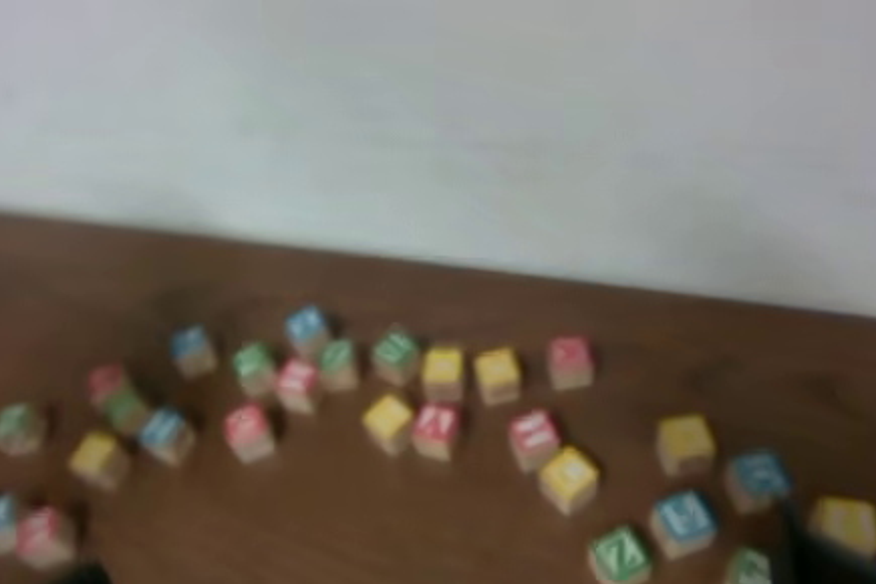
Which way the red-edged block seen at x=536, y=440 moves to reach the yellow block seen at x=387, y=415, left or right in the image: left.
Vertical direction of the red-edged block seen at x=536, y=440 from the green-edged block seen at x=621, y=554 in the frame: up
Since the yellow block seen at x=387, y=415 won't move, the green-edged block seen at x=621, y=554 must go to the left in the image to meet it.
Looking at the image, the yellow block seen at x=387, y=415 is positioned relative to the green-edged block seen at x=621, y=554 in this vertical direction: up.
